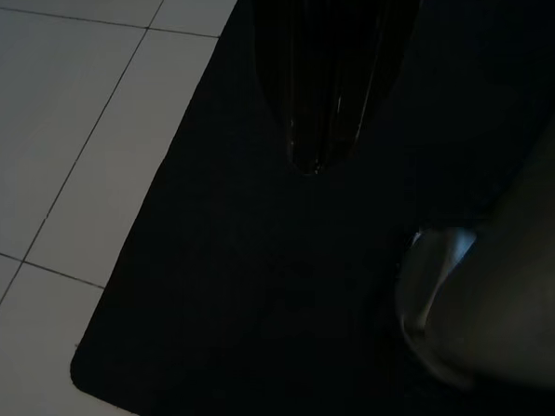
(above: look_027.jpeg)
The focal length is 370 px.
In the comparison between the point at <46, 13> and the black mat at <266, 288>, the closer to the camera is the black mat at <266, 288>.
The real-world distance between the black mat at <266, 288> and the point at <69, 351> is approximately 36 cm.
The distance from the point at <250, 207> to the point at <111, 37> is 60 cm.
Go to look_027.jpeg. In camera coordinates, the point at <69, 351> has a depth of 63 cm.
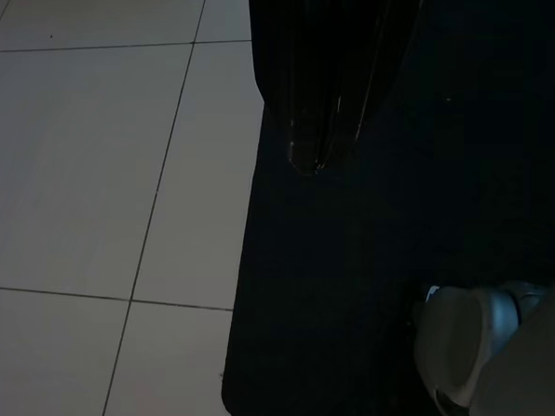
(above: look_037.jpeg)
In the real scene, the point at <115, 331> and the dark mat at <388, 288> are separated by 49 cm, point to point.
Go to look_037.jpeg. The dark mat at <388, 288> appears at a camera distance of 59 cm.
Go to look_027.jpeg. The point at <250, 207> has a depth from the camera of 67 cm.
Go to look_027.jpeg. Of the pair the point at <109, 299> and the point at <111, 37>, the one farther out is the point at <111, 37>.
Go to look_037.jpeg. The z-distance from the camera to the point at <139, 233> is 73 cm.
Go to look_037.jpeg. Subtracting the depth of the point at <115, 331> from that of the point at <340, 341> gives -9 cm.
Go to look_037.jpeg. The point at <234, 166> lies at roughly 75 cm from the camera.
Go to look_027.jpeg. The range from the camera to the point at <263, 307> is 60 cm.
